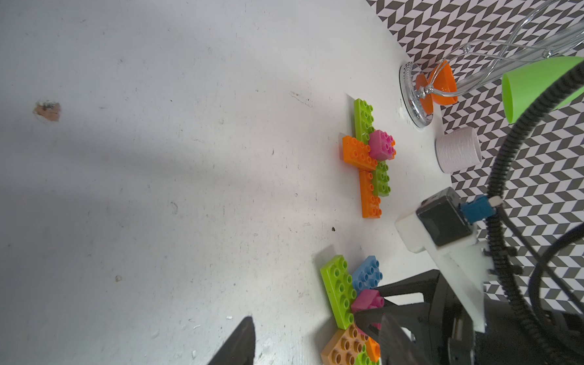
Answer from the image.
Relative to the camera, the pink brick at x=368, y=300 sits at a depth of 22.1 centimetres.
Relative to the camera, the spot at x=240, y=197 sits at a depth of 19.2 centimetres.
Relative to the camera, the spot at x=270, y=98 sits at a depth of 23.8 centimetres.
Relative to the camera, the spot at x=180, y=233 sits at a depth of 15.7 centimetres.
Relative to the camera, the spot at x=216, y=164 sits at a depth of 18.4 centimetres.
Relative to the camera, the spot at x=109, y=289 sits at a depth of 12.9 centimetres.
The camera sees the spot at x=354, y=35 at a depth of 39.5 centimetres.
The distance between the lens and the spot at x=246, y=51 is 22.9 centimetres.
